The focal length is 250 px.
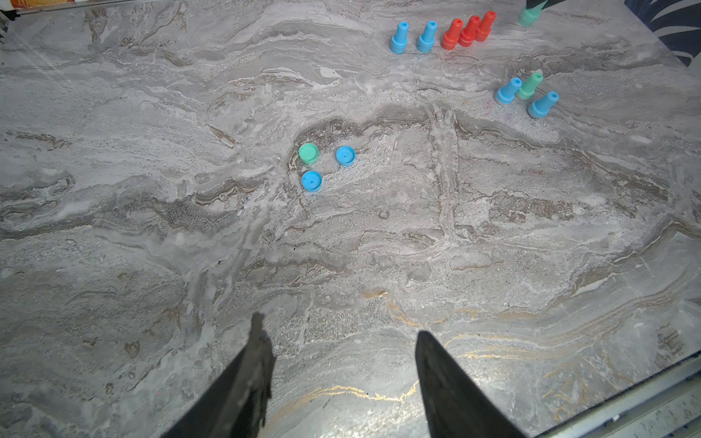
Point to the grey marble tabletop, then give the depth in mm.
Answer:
[148,226], 290 mm

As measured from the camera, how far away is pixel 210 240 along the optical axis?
0.957 ft

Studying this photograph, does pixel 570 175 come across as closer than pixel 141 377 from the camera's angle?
No

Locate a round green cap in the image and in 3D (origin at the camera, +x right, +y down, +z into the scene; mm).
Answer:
[309, 152], at (-56, -85, 333)

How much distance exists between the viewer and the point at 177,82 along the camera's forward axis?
0.36 meters

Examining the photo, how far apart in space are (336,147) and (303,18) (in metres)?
0.25

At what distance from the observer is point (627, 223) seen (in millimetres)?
343

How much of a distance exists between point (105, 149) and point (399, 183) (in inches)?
15.39

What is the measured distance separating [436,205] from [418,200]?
0.080ft

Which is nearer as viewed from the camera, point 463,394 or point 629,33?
point 463,394

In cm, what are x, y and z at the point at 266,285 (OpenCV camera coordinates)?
(-9.5, 7.0, 28.2)

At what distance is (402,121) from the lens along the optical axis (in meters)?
0.37

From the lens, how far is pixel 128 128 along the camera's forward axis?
1.072 feet

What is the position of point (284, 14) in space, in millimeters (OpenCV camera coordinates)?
(-117, -337, 417)

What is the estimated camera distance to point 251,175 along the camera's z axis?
32.0cm

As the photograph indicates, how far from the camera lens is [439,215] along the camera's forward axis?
32.5 cm

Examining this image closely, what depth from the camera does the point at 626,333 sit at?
0.985 feet

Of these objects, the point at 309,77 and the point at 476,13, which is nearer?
the point at 309,77

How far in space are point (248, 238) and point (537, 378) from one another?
13.74 inches
